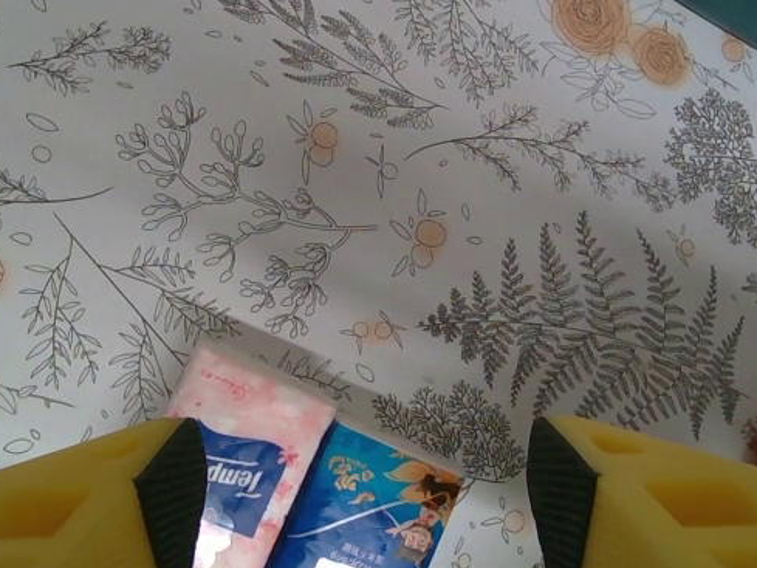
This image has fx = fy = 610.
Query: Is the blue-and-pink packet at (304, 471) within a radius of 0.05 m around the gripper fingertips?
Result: No.
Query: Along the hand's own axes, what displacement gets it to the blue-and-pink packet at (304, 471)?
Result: Left 0.019 m / down 0.088 m / forward 0.073 m.
